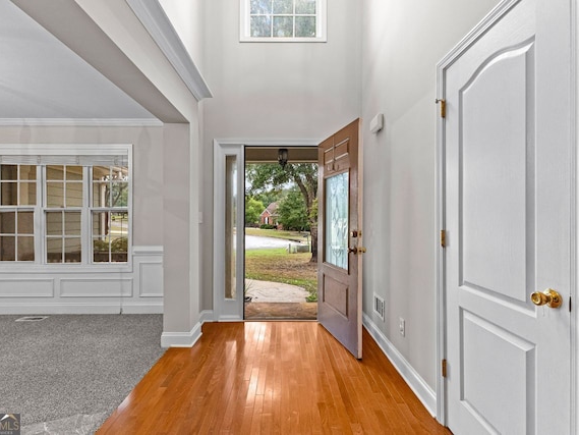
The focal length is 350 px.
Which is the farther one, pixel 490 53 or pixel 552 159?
pixel 490 53

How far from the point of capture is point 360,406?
7.46 feet

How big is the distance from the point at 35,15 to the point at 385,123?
8.60ft

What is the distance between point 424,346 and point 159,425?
1.77m

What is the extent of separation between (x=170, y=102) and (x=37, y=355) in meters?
2.54

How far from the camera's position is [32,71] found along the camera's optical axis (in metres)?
2.95

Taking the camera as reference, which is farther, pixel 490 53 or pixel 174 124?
pixel 174 124

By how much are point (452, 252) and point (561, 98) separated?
99 cm

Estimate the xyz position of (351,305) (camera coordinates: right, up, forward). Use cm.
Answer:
(56, -79, 314)

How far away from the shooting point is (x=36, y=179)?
4.50 meters

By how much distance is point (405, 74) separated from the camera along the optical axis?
274 centimetres

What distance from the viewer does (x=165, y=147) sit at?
3.37 m

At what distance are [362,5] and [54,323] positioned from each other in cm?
515

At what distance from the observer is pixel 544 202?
1.34 meters

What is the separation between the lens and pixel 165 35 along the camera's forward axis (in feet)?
7.95

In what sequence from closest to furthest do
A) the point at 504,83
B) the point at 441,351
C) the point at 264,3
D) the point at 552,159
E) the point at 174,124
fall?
1. the point at 552,159
2. the point at 504,83
3. the point at 441,351
4. the point at 174,124
5. the point at 264,3

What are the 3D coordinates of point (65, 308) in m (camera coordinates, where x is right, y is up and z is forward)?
(-2.87, -1.16, 4.38)

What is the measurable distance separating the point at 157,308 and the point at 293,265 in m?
4.57

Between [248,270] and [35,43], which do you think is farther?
[248,270]

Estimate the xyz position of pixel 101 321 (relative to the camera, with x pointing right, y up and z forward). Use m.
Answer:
(-2.24, -1.23, 4.07)

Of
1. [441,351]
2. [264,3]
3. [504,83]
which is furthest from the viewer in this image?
[264,3]

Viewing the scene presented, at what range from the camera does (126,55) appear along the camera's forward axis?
6.34 feet

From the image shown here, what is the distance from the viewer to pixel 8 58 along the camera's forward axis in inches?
106
